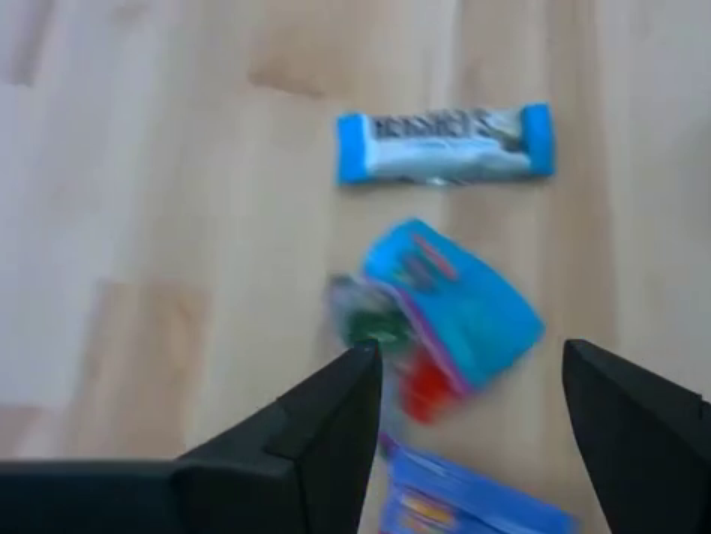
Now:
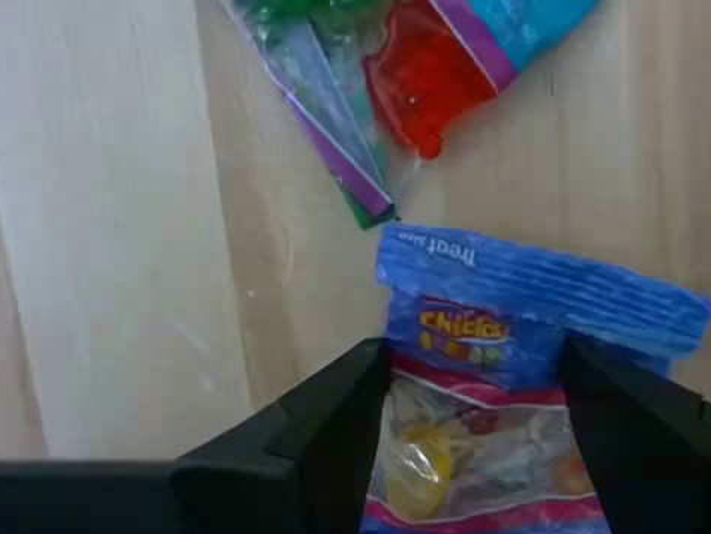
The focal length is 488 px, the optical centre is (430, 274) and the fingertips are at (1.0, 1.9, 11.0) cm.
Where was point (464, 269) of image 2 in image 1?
[435, 477]
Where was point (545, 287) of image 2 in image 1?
[478, 495]
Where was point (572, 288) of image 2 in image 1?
[493, 499]
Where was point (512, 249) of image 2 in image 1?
[462, 473]
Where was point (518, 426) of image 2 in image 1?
out of view
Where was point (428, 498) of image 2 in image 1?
out of view
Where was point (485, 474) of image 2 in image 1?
out of view
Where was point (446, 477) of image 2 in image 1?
out of view
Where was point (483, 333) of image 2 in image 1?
[438, 519]
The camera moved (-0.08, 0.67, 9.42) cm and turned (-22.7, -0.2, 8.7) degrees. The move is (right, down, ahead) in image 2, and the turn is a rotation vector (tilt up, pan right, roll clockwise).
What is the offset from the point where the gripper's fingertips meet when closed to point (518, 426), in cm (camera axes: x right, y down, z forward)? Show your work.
Match in image 1: out of view, so can't triangulate
Estimated depth ≈ 10.4 cm
Right of the camera = (x − centre x) × depth ÷ focal length = (518 − 430) × 10.4 ÷ 488 = 1.9 cm
Down from the camera = (y − centre y) × depth ÷ focal length = (426 − 274) × 10.4 ÷ 488 = 3.2 cm
Offset = (right, down, depth) − fingertips = (1.9, 3.2, 10.4) − (1.0, 1.9, 11.0) = (0.9, 1.3, -0.6) cm
Between the fingers? maybe
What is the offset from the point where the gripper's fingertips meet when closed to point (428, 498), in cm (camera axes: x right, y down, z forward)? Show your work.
Match in image 1: out of view, so can't triangulate
Estimated depth ≈ 10.7 cm
Right of the camera = (x − centre x) × depth ÷ focal length = (428 − 430) × 10.7 ÷ 488 = 0.0 cm
Down from the camera = (y − centre y) × depth ÷ focal length = (498 − 274) × 10.7 ÷ 488 = 4.9 cm
Offset = (right, down, depth) − fingertips = (0.0, 4.9, 10.7) − (1.0, 1.9, 11.0) = (-1.0, 3.0, -0.3) cm
Between the fingers? no
